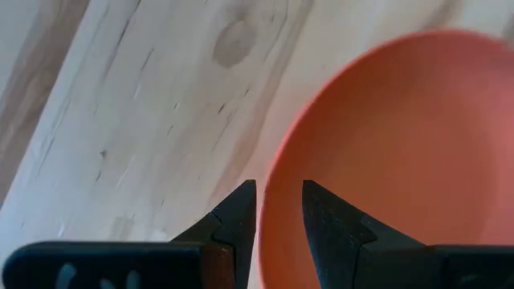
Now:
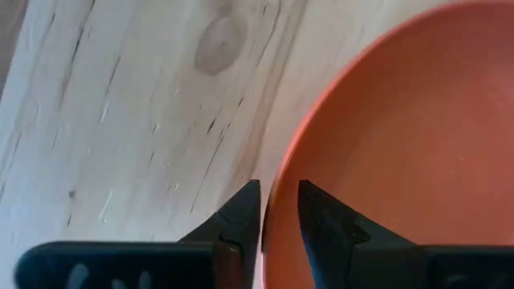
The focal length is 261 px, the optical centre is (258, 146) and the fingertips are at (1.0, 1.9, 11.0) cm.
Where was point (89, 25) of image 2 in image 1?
[134, 18]
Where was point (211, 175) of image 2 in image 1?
[217, 151]
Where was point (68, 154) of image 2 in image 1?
[104, 122]
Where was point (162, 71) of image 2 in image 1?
[186, 61]
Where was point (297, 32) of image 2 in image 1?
[297, 39]
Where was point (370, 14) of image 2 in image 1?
[359, 31]
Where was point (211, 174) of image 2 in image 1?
[217, 150]
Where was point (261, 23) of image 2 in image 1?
[269, 28]
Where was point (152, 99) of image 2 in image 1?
[175, 83]
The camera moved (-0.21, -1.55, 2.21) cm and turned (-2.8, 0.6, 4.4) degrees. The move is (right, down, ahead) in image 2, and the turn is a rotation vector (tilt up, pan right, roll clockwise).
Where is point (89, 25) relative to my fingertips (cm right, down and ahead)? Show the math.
In image 1: (134, 18)
Lens distortion: small
Without the rotation = (134, 18) rotated by (2.8, -0.6, -4.4) degrees = (117, 11)
Parallax in x = 117 − 89 = 28 px
Pixels from centre = 117 − 258 = -141 px
Depth = (focal length × move right − pixels from centre × move ahead) ÷ parallax = (261 × (-0.21) − (-141) × 2.21) ÷ 28 = (-54.81 − (-311.61)) ÷ 28 = 256.8 ÷ 28 = 9.2 cm
Right of the camera = (x − centre x) × depth ÷ focal length = (89 − 258) × 9.2 ÷ 261 = -6.0 cm
Down from the camera = (y − centre y) × depth ÷ focal length = (25 − 146) × 9.2 ÷ 261 = -4.3 cm
From the fingertips = (right, down, depth) − fingertips = (-6.0, -4.3, 9.2) − (1.0, 1.9, 11.0) = (-7.0, -6.2, -1.8) cm
Would the fingertips close on that exact spot? no
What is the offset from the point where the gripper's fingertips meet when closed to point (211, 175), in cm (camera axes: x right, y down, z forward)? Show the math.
In image 1: (217, 151)
Lens distortion: small
Without the rotation = (217, 151) rotated by (2.8, -0.6, -4.4) degrees = (214, 141)
Parallax in y = 141 − 175 = -34 px
Pixels from centre = 141 − 146 = -5 px
Depth = (focal length × move down − pixels from centre × move ahead) ÷ parallax = (261 × (-1.55) − (-5) × 2.21) ÷ (-34) = (-404.55 − (-11.05)) ÷ (-34) = -393.5 ÷ (-34) = 11.6 cm
Right of the camera = (x − centre x) × depth ÷ focal length = (211 − 258) × 11.6 ÷ 261 = -2.1 cm
Down from the camera = (y − centre y) × depth ÷ focal length = (175 − 146) × 11.6 ÷ 261 = 1.3 cm
From the fingertips = (right, down, depth) − fingertips = (-2.1, 1.3, 11.6) − (1.0, 1.9, 11.0) = (-3.1, -0.6, 0.6) cm
Would the fingertips close on that exact spot? maybe
